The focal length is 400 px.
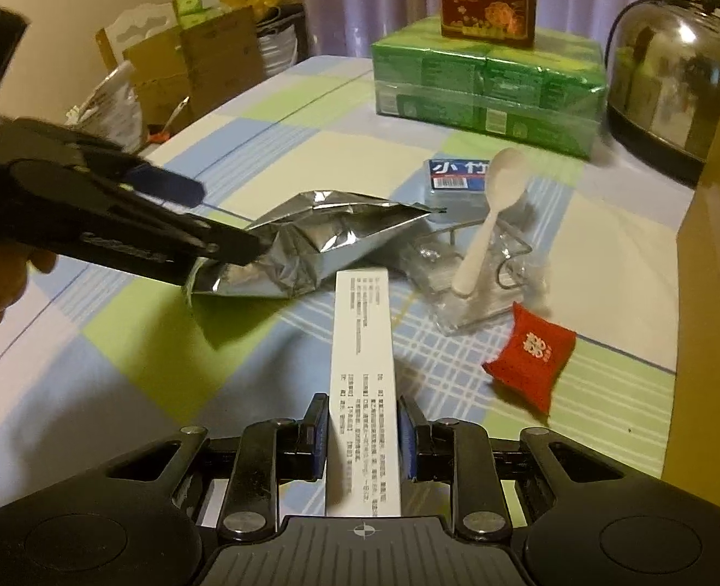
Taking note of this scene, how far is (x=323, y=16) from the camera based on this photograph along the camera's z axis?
4.498ft

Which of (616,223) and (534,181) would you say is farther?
(534,181)

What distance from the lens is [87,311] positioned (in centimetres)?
29.4

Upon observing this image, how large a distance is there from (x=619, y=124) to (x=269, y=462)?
1.733ft

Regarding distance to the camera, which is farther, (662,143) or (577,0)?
(577,0)

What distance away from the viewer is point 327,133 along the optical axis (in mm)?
455

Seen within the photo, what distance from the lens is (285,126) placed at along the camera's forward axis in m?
0.480

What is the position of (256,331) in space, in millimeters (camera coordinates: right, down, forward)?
(-69, 26, 268)

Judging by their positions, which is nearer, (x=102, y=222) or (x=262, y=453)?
(x=262, y=453)

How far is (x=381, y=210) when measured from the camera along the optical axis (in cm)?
26.3

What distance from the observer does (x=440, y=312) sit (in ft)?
0.856

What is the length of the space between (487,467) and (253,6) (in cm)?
164.4

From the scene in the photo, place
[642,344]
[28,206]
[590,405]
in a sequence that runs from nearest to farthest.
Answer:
[28,206]
[590,405]
[642,344]

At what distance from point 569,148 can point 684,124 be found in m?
0.159

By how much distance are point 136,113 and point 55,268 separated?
34.94 inches

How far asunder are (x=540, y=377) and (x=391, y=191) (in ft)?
0.721

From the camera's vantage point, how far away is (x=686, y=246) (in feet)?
0.848

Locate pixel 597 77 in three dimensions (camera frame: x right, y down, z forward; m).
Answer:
(0.243, -0.223, 0.326)

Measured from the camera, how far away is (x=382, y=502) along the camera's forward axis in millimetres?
102

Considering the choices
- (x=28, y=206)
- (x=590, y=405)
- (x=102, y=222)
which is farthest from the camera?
(x=590, y=405)

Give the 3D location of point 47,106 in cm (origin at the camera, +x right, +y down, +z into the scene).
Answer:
(-122.2, -74.1, 112.8)

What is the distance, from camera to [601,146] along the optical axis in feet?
1.341

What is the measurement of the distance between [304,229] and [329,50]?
1.552 meters
